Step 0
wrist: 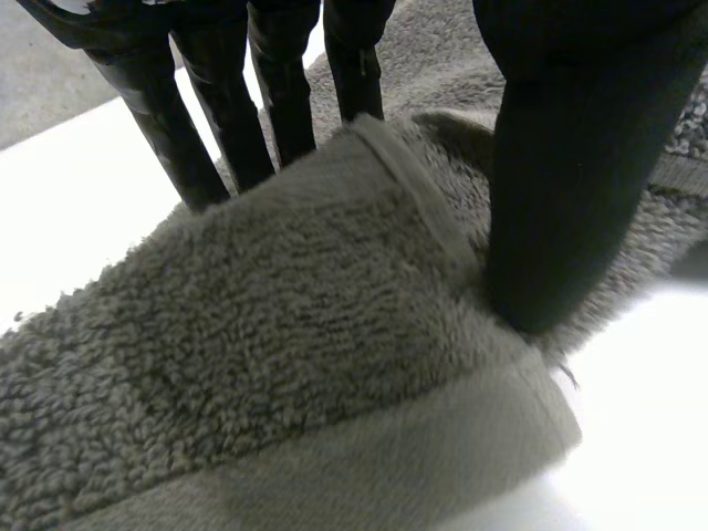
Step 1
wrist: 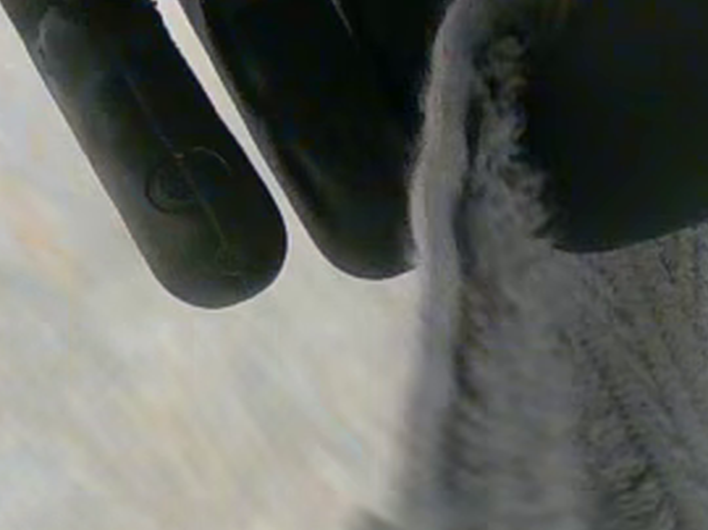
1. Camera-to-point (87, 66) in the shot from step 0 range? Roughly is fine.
56cm.
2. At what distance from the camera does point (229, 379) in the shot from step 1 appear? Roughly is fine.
59cm.
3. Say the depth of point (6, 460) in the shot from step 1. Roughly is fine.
59cm.
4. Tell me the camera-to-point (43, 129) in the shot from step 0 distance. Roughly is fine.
55cm.
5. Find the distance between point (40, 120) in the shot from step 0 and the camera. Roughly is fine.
55cm.
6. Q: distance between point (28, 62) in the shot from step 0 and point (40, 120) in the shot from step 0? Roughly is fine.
7cm.
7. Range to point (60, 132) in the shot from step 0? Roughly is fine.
53cm.
